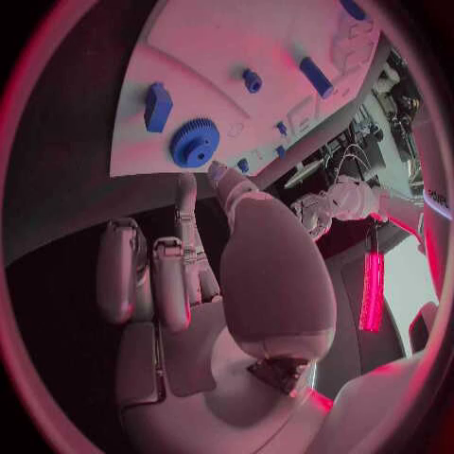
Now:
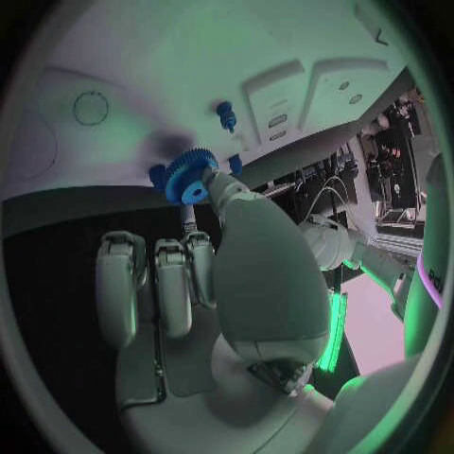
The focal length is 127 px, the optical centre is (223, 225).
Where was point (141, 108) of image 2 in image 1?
[252, 128]
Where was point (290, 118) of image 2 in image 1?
[311, 117]
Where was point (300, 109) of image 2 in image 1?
[315, 111]
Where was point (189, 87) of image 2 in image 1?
[271, 118]
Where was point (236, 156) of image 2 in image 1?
[282, 146]
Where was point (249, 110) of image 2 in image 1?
[291, 120]
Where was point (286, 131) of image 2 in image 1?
[309, 124]
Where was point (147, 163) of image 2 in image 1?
[240, 156]
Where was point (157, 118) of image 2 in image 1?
[255, 132]
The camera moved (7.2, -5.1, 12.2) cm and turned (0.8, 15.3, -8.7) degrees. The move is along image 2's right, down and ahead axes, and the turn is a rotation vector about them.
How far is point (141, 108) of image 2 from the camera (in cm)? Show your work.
Match in image 1: (252, 128)
Lens distortion: too large to triangulate
Depth ≈ 6.2 cm
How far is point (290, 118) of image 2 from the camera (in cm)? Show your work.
Match in image 1: (311, 117)
Lens distortion: too large to triangulate
Depth ≈ 12.3 cm
